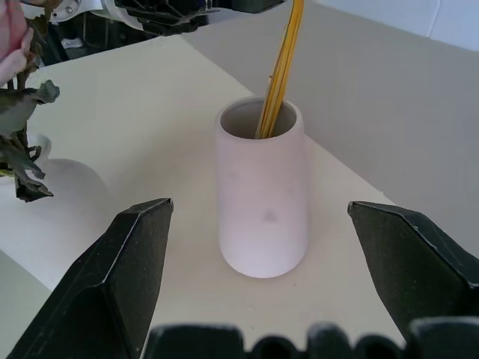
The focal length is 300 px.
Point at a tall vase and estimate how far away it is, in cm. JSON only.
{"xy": [263, 188], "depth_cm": 19.6}
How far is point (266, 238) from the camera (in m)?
0.224
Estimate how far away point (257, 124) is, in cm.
22.1
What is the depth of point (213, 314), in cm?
23.7
